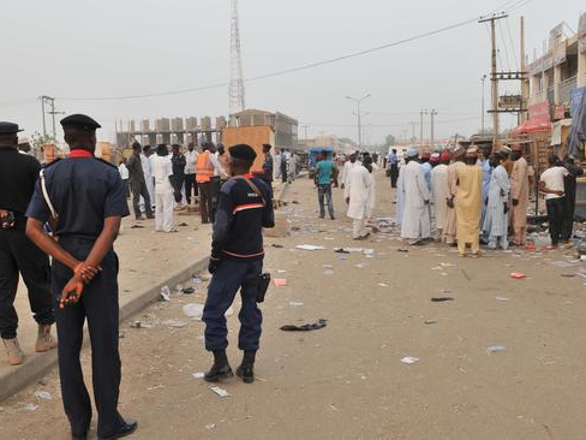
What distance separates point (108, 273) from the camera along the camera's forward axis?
3.38m

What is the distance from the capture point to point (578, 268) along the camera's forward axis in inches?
352

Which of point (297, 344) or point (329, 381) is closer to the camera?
point (329, 381)

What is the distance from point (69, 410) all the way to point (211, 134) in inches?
1613

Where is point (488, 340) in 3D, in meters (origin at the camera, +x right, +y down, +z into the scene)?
(1.71, 1.06, 5.40)

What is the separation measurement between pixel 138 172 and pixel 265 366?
397 inches

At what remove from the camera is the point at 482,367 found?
15.4 feet

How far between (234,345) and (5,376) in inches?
74.5

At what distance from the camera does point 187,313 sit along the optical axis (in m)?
6.53

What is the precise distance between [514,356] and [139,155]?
36.8 feet

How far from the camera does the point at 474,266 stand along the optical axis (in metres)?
9.37

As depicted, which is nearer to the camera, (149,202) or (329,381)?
(329,381)

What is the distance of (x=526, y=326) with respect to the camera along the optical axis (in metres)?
5.87

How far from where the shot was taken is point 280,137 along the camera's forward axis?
4918 cm

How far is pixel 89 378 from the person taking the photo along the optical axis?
4.59 m

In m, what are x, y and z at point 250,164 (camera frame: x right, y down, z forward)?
(-0.31, -0.41, 4.51)

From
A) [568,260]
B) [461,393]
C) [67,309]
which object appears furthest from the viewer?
[568,260]

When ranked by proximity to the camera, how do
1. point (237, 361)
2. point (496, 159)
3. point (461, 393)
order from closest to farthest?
1. point (461, 393)
2. point (237, 361)
3. point (496, 159)

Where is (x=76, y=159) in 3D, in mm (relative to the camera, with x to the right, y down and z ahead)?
(-1182, -331, 3321)

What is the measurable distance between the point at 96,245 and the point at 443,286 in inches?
218

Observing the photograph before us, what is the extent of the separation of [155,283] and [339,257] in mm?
3762

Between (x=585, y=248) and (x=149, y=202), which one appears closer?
(x=585, y=248)

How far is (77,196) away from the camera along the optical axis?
3257 millimetres
